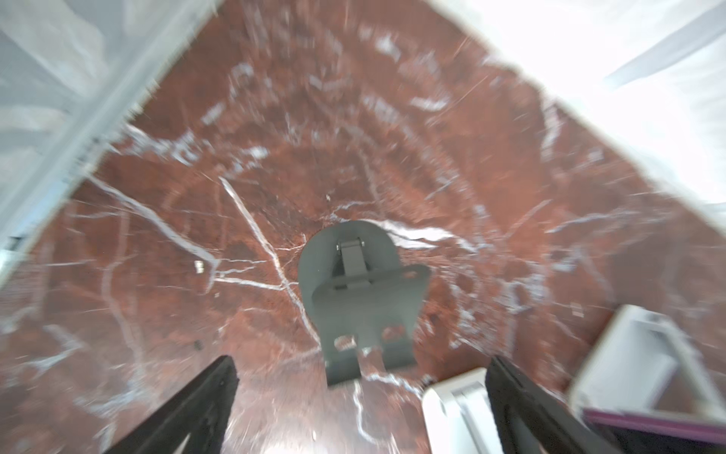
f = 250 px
Verify: the spot at pixel (453, 381) has smaller depth from the camera than the spot at pixel (499, 37). True or false? Answer: True
What is the distance between the camera and the spot at pixel (598, 417)? Answer: Around 19.4 centimetres
What's the depth to the spot at pixel (199, 63)? Answer: Around 19.8 centimetres
In this picture, how far from the camera is the spot at pixel (437, 61)? Answer: Around 23.1 centimetres
So how far is the spot at pixel (499, 37) from the spot at pixel (199, 63)? Answer: Around 27.4 centimetres
i need the depth for the spot at pixel (572, 374) Answer: Around 22.8 centimetres
At what distance from the camera does the spot at pixel (272, 393) appear? Answer: Around 18.8 centimetres
Please determine how far apart the spot at pixel (572, 374) and the spot at pixel (453, 381) are. Answer: Around 11.9 centimetres
